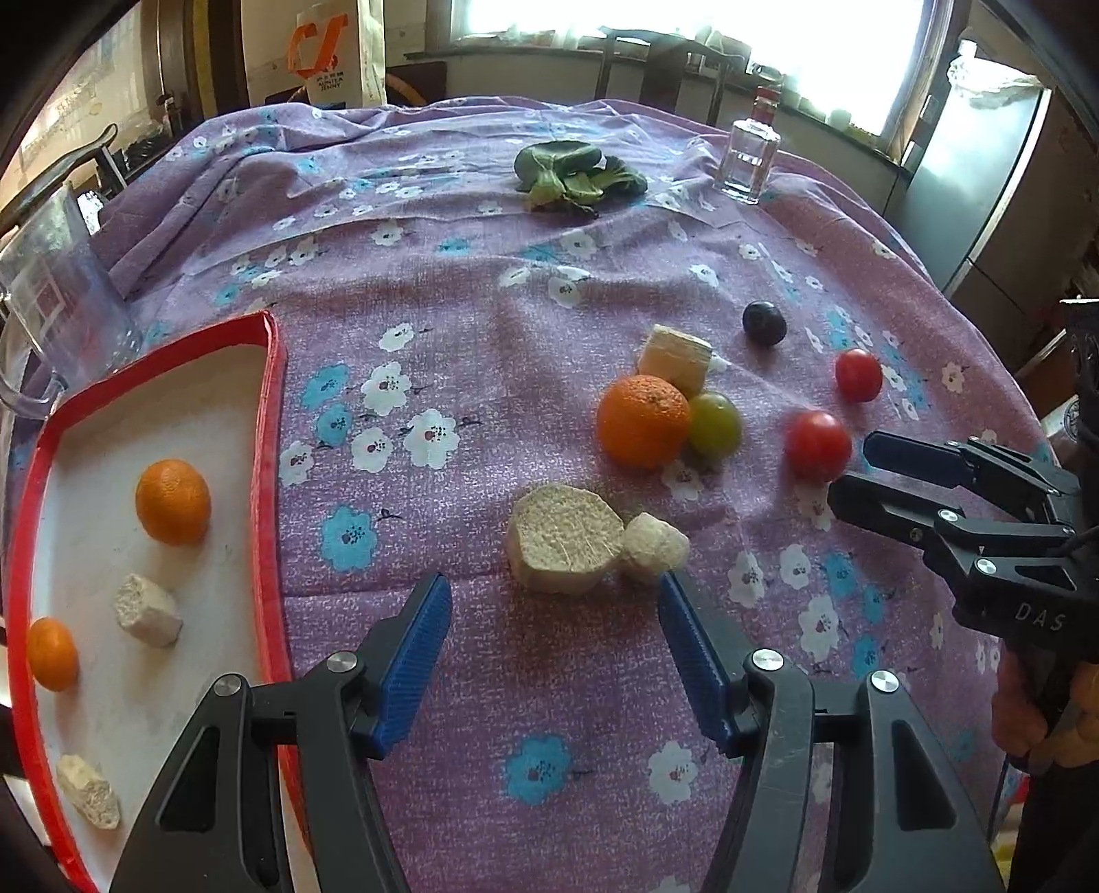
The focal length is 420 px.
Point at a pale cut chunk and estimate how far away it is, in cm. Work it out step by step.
Location: (562, 540)
Opposite edges: (508, 527), (618, 554)
Size in pixels = √((618 - 508)² + (554 - 527)²) = 113 px
True size ≈ 3.3 cm
Distance = focal length · true size / size in pixels = 420 · 3.3 / 113 = 12.3 cm
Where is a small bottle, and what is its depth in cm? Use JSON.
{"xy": [753, 141], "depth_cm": 29.8}
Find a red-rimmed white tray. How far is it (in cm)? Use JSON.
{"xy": [204, 398], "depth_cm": 15.7}
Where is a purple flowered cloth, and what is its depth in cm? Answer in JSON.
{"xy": [459, 330], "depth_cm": 19.7}
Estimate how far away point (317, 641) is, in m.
0.12
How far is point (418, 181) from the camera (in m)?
0.30
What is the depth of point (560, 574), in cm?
11.7
